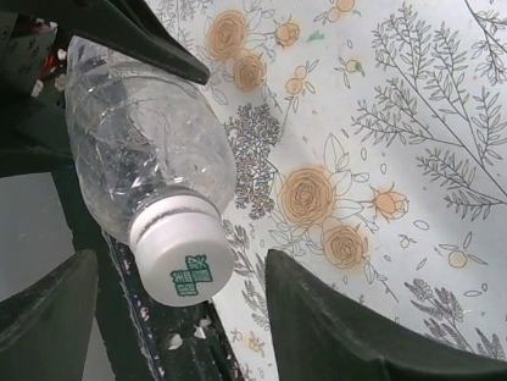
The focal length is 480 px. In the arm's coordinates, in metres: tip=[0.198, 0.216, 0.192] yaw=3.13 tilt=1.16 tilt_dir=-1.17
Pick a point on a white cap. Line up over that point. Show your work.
White cap: at (180, 248)
Going straight down, the gripper lands at: (181, 259)
Offset right in the image ≈ 0.006 m
Offset up in the image ≈ 0.003 m
Image right, in the arm's axes = (cos(yaw), sin(yaw)) = (cos(3.13), sin(3.13)) = (-1.000, 0.012)
Image up, in the arm's axes = (-sin(yaw), cos(yaw)) = (-0.012, -1.000)
Move = offset right × image right + offset up × image up = 0.006 × (-1.000, 0.012) + 0.003 × (-0.012, -1.000) = (-0.006, -0.003) m
New position = tip + move = (0.198, 0.216) + (-0.006, -0.003) = (0.192, 0.213) m
Distance to move = √((-0.006)² + (-0.003)²) = 0.007 m
Lined up before moving (within 0.02 m)? 0.007 < 0.02, so yes
